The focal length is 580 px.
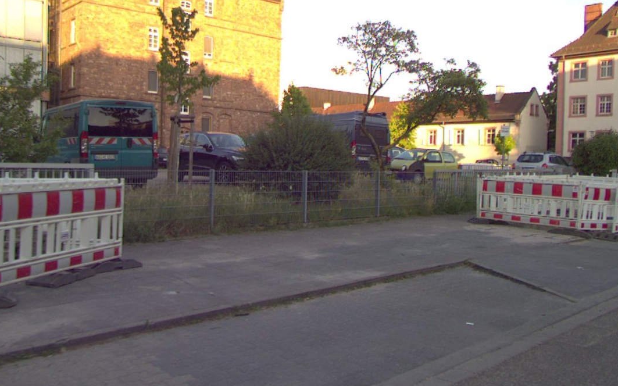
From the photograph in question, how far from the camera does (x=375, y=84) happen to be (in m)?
17.1

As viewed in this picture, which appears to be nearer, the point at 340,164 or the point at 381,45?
the point at 340,164

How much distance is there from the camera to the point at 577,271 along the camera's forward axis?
8656mm

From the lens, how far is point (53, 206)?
19.0ft

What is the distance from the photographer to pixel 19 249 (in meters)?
6.57

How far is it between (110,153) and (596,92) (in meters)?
56.6

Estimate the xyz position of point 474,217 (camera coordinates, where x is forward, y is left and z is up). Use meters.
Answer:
(15.30, -4.06, -0.56)

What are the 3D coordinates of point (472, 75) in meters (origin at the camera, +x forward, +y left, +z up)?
(15.57, -4.13, 2.91)

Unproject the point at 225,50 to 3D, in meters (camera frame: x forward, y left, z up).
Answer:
(56.07, 8.21, 13.59)

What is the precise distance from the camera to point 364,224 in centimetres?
1289

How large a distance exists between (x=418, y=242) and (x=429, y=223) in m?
2.85

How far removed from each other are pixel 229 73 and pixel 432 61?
1571 inches

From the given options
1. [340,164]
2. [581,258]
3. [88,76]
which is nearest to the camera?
[581,258]

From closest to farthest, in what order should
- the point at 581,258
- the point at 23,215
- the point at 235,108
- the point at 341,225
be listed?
the point at 23,215 → the point at 581,258 → the point at 341,225 → the point at 235,108

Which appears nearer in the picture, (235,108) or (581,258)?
(581,258)

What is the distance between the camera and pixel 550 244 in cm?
1115

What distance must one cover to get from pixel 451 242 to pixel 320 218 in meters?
2.97

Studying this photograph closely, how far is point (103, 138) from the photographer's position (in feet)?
42.4

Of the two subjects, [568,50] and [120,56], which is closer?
[120,56]

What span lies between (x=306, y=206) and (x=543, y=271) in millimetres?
5048

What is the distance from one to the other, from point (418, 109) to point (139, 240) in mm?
10889

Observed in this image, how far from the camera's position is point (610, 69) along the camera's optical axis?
60.3 metres

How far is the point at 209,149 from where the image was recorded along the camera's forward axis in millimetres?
17642
